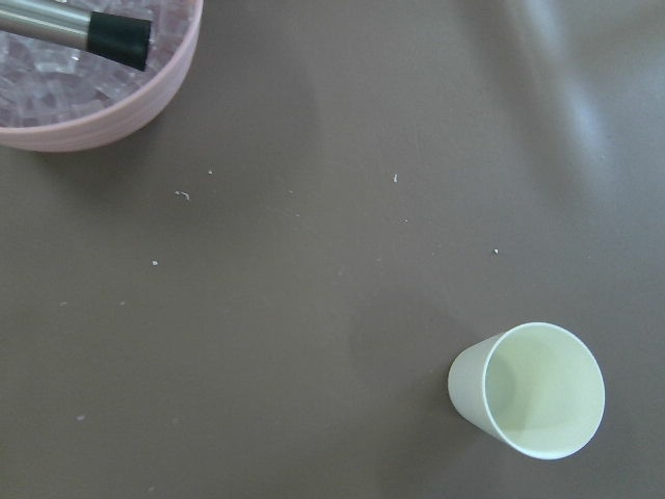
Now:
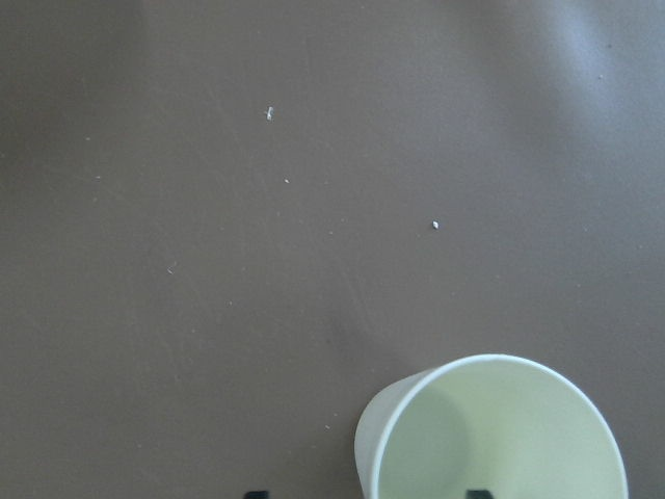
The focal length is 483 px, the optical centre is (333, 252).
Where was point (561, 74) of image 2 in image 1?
[577, 155]
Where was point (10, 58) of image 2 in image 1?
[242, 140]
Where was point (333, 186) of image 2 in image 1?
[433, 225]
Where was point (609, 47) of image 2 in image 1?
[609, 137]
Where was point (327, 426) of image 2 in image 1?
[432, 369]
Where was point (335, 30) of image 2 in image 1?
[434, 125]
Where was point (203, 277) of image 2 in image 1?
[358, 277]
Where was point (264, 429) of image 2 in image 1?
[395, 369]
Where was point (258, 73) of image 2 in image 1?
[387, 152]
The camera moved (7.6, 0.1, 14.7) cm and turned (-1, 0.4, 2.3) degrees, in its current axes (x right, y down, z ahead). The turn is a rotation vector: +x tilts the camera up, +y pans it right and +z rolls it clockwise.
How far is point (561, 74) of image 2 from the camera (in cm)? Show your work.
Same point in image 1: (577, 155)
Lens distortion: small
Corrected for the turn = (577, 155) rotated by (1, -0.4, -2.3) degrees = (569, 137)
Shift in y = 137 − 74 = 63 px
Pixels from centre = 137 − 252 = -115 px
Depth = (focal length × move down − pixels from centre × move ahead) ÷ shift = (483 × 0.1 − (-115) × 14.7) ÷ 63 = (48.3 − (-1690.5)) ÷ 63 = 1738.8 ÷ 63 = 27.6 cm
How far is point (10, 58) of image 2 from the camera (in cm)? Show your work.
Same point in image 1: (242, 140)
Lens distortion: small
Corrected for the turn = (242, 140) rotated by (1, -0.4, -2.3) degrees = (234, 135)
Shift in x = 234 − 10 = 224 px
Pixels from centre = 234 − 333 = -99 px
Depth = (focal length × move right − pixels from centre × move ahead) ÷ shift = (483 × 7.6 − (-99) × 14.7) ÷ 224 = (3670.8 − (-1455.3)) ÷ 224 = 5126.1 ÷ 224 = 22.9 cm
